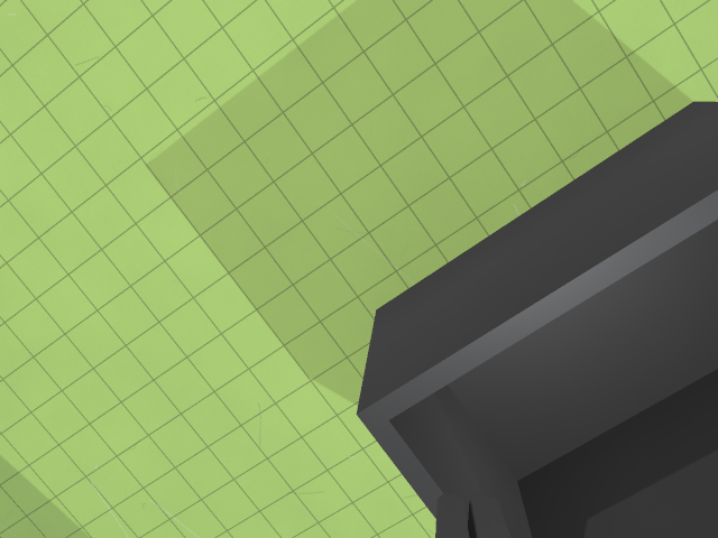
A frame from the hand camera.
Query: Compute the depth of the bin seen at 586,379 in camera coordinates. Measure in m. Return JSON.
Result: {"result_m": 0.242}
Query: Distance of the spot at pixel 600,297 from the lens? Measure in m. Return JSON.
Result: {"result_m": 0.234}
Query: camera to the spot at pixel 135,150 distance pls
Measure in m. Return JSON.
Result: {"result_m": 0.238}
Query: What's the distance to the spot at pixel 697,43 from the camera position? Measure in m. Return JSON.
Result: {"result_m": 0.214}
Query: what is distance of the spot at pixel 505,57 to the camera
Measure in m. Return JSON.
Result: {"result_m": 0.220}
